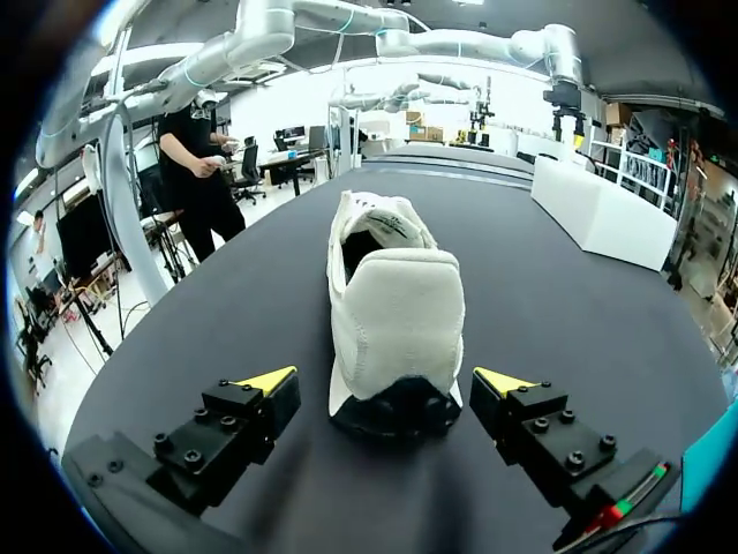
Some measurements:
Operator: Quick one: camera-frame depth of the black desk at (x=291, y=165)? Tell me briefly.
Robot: The camera is 1649mm from the black desk at (x=291, y=165).
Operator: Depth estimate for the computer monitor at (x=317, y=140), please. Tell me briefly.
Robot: Maybe 1880mm.
